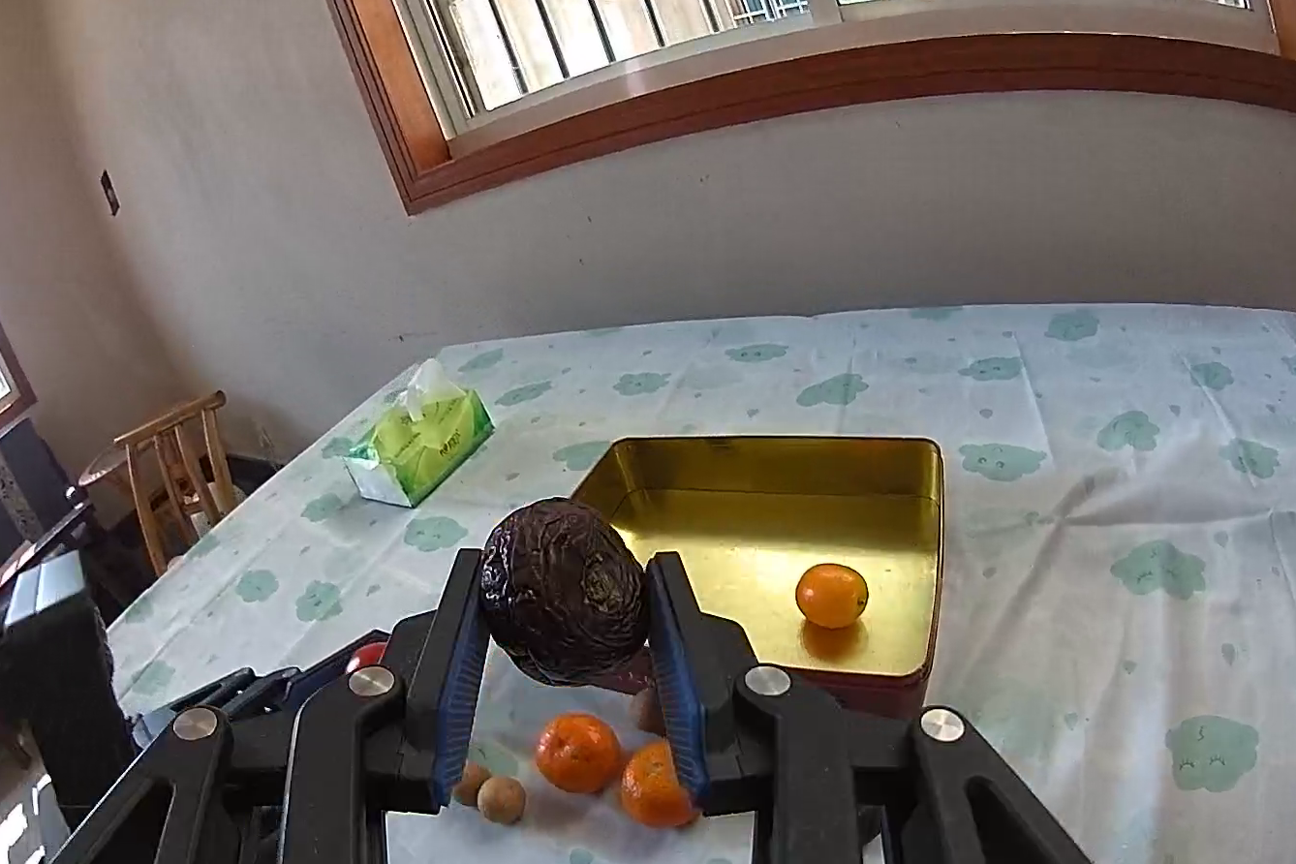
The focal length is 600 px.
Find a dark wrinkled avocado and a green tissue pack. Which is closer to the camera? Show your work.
Dark wrinkled avocado: pixel (562, 595), depth: about 10.4 cm
Green tissue pack: pixel (422, 437), depth: about 56.7 cm
Comparison: 10.4 < 56.7
Closer to the camera: dark wrinkled avocado
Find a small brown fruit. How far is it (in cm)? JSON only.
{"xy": [503, 800], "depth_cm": 24.6}
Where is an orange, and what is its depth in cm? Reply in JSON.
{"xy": [578, 756], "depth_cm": 24.6}
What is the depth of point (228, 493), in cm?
120.3
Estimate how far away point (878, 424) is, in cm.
42.9
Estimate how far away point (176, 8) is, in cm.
108.0
